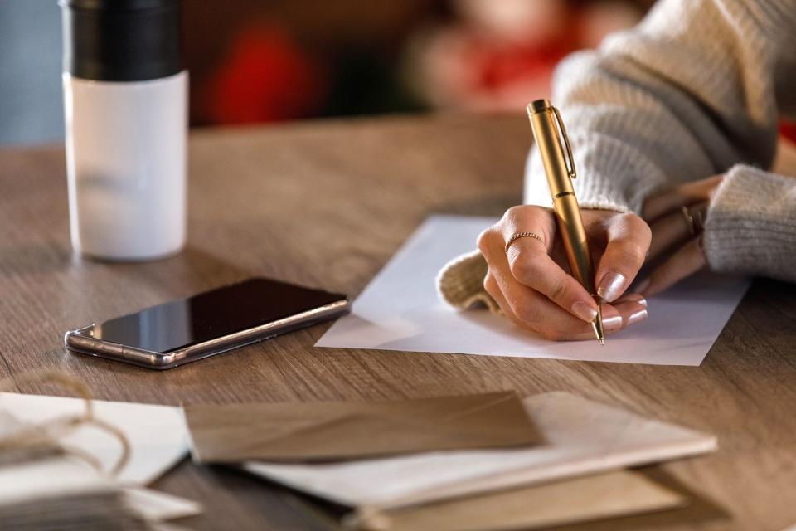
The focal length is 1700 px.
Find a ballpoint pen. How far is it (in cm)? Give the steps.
Pixel: (565, 197)
Edge pixels: (539, 99), (602, 343)
Size in the image = √((602 − 539)² + (343 − 99)²) = 252 px
Real size ≈ 13.2 cm
Distance = focal length × real size / size in the image = 1700 × 13.2 / 252 = 89.0 cm
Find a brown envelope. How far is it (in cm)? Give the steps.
Pixel: (356, 429)
Edge pixels: (191, 434), (530, 421)
Size in the image = √((530 − 191)² + (434 − 421)²) = 339 px
Real size ≈ 15.1 cm
Distance = focal length × real size / size in the image = 1700 × 15.1 / 339 = 75.7 cm
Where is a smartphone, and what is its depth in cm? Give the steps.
Pixel: (208, 323)
Edge pixels: (66, 348), (345, 295)
Size in the image = √((345 − 66)² + (348 − 295)²) = 284 px
Real size ≈ 14.8 cm
Distance = focal length × real size / size in the image = 1700 × 14.8 / 284 = 88.6 cm
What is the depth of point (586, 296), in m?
0.865
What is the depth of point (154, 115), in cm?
99.4
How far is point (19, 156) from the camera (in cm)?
126.4
